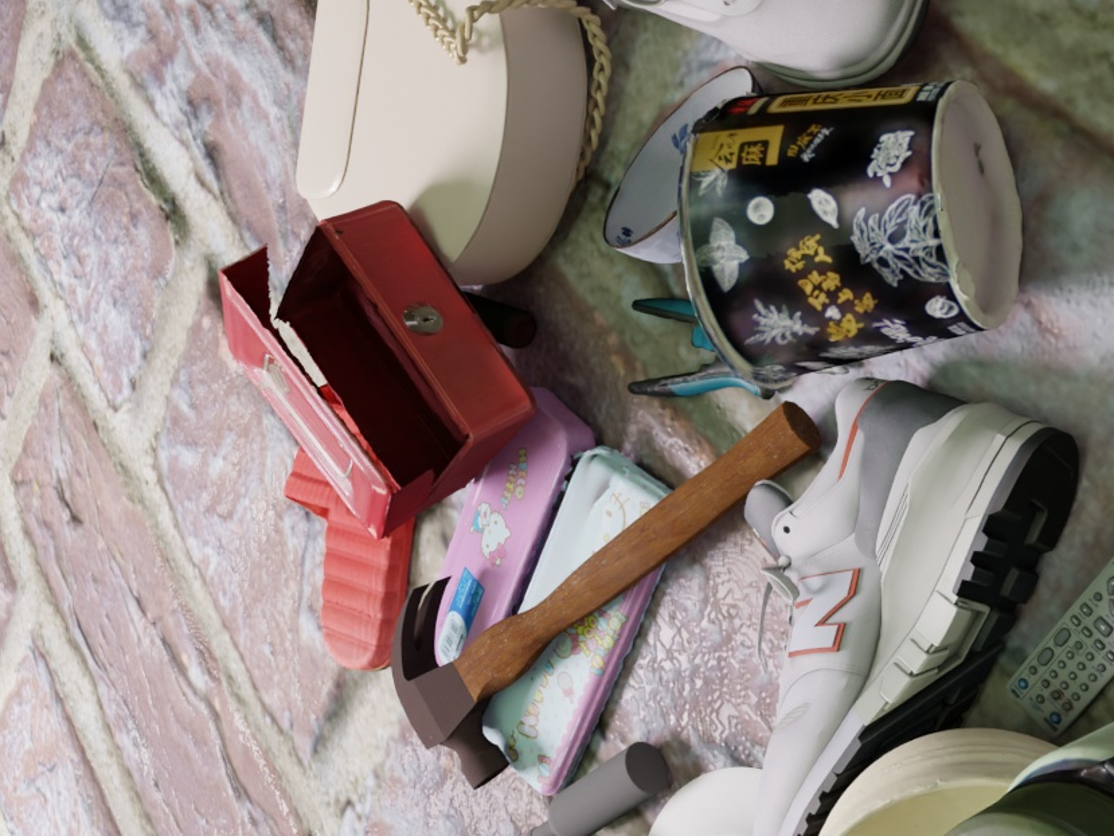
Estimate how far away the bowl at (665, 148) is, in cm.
62.9
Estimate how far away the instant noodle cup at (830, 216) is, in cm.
53.7
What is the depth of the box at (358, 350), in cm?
70.9
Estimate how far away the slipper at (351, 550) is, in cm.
84.1
